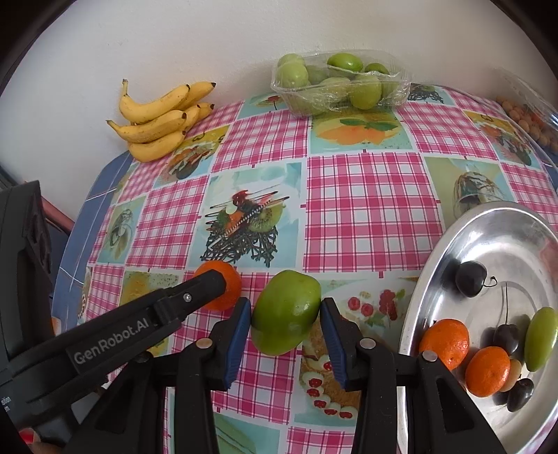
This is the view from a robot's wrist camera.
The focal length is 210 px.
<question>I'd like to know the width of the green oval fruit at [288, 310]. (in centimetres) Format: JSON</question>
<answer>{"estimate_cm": 3.3}</answer>
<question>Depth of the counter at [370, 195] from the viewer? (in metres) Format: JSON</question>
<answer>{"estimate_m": 0.176}</answer>
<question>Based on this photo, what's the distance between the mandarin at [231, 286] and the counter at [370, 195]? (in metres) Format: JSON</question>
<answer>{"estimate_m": 0.139}</answer>
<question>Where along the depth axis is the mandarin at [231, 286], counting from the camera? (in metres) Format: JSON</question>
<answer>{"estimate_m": 0.155}</answer>
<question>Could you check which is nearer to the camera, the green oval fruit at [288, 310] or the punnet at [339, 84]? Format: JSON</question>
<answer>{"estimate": "green oval fruit"}</answer>
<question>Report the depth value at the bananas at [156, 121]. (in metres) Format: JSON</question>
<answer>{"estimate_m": 0.276}</answer>
